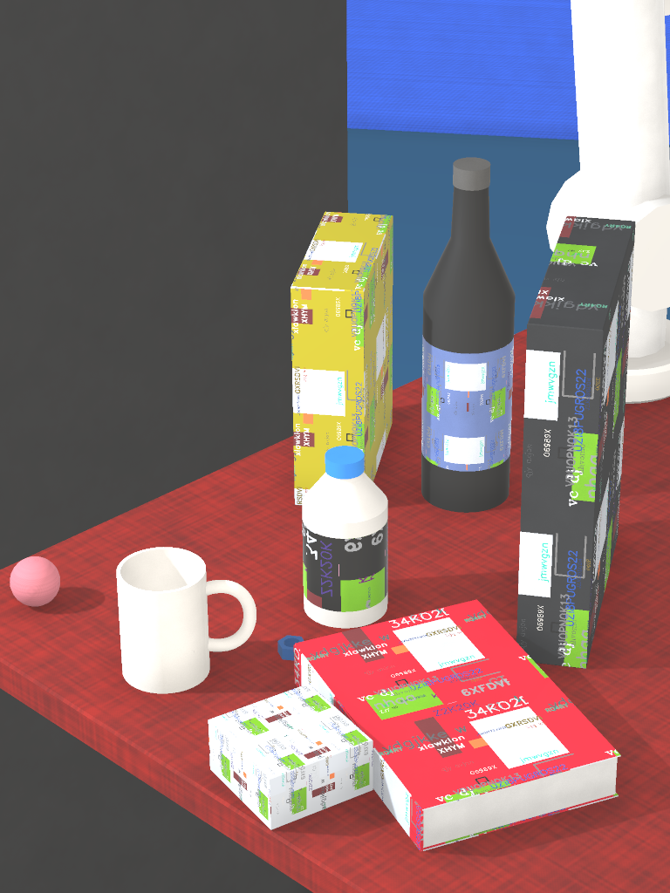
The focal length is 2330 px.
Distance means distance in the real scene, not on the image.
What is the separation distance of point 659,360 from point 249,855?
95.7 centimetres

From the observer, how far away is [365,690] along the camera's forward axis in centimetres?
168.4

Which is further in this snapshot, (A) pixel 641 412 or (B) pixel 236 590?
(A) pixel 641 412

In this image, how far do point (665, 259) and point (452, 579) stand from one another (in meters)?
0.408

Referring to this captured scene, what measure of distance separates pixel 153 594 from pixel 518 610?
277mm

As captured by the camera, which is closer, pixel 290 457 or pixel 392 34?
pixel 290 457

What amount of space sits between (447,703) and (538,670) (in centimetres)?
8.0

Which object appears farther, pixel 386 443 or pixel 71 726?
pixel 386 443

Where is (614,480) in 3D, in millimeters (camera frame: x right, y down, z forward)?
(223, 27, 1855)

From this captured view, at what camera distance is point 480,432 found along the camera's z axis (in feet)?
6.386

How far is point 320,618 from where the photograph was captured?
182.6 cm

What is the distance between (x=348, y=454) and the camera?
178.8 centimetres

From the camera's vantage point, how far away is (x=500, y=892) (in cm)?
153.6

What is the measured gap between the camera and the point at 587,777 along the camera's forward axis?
63.40 inches

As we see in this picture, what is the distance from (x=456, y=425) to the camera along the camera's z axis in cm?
194.3

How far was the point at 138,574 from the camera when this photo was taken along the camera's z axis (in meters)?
1.761

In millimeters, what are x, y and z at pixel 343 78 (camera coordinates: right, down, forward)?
(9, -390, 2470)
